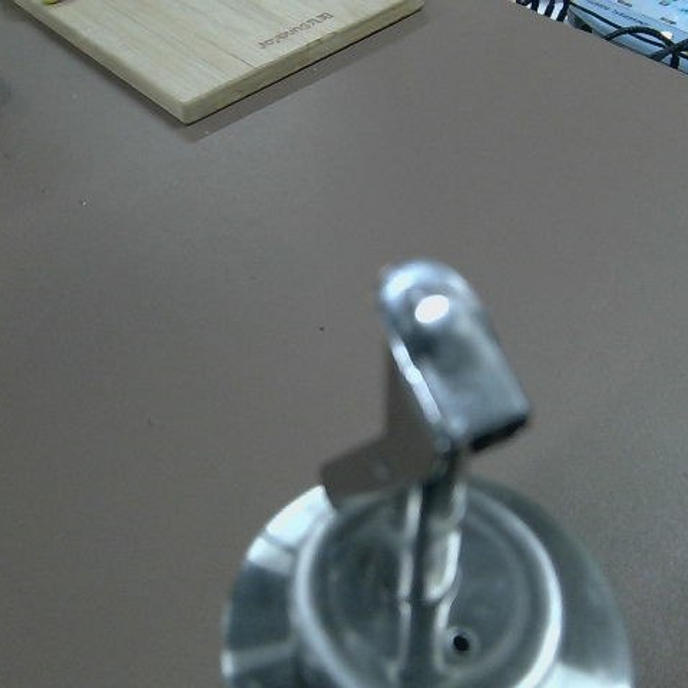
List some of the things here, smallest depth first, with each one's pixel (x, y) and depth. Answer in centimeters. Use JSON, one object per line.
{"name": "metal pump dispenser", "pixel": [404, 568], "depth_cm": 18.2}
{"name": "wooden cutting board", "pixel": [192, 59], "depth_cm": 48.4}

